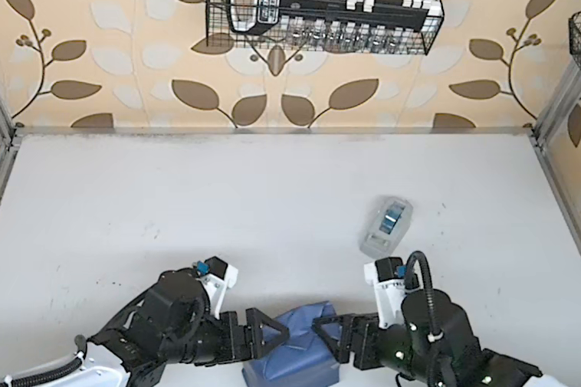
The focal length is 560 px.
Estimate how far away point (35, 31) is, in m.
1.08
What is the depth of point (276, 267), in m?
1.03
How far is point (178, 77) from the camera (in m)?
1.17
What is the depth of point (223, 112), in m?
1.24
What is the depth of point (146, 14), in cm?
104.0
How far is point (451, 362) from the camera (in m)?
0.63
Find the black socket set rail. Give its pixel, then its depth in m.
(327, 10), 0.855 m
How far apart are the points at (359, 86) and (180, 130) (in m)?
0.39
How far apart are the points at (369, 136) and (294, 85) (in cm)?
20.2
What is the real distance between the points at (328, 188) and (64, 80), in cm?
58.2
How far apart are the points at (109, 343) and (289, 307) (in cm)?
28.4
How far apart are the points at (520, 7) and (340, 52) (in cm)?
32.9
